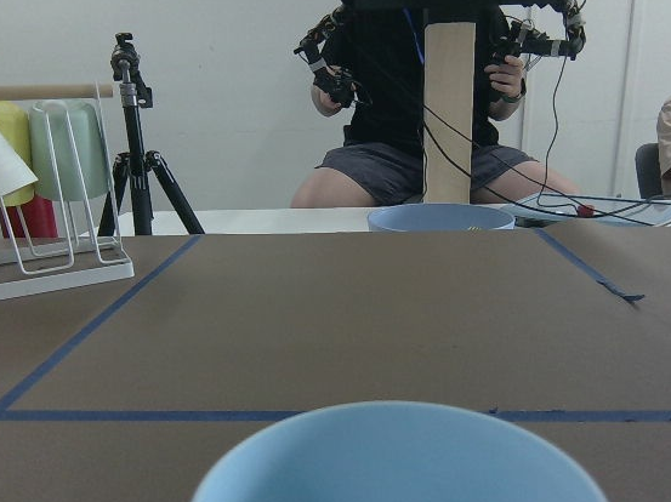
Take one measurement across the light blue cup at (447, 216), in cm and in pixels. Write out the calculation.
Physical span ≈ 19.6 cm
Edge pixels: (368, 219), (511, 214)
Span in pixels = √((511 - 368)² + (219 - 214)²) = 143 px
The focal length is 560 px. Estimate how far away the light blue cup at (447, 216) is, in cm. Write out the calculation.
Depth = focal length · physical span / span in pixels = 560 · 19.6 / 143 = 76.8 cm
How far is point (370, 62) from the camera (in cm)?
145.4
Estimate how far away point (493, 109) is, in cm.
156.9
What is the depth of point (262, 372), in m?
0.341
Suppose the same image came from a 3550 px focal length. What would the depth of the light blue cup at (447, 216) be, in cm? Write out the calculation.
Depth = focal length · physical span / span in pixels = 3550 · 19.6 / 143 = 486.6 cm
